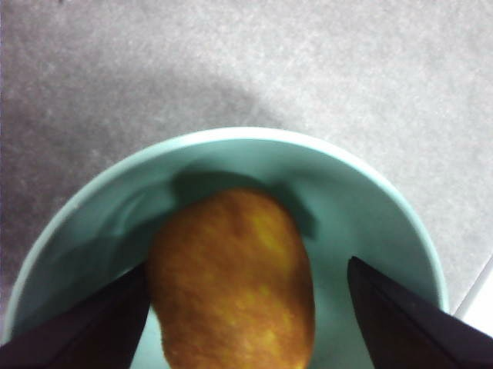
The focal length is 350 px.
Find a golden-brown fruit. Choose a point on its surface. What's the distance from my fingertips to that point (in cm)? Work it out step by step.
Where the fingertips would meet: at (255, 268), depth ≈ 12.3 cm
Golden-brown fruit: at (229, 277), depth ≈ 9.9 cm
Forward = object depth - fingertip depth = 9.9 - 12.3 = -2.4 cm
Right of the fingertips ≈ -0.7 cm
Down from the fingertips ≈ -0.3 cm
Distance = √(forward² + right² + down²) = √((-2.4)² + (-0.7)² + (-0.3)²) = 2.5 cm
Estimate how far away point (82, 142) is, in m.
0.136
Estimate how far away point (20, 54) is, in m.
0.129
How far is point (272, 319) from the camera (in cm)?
9.9
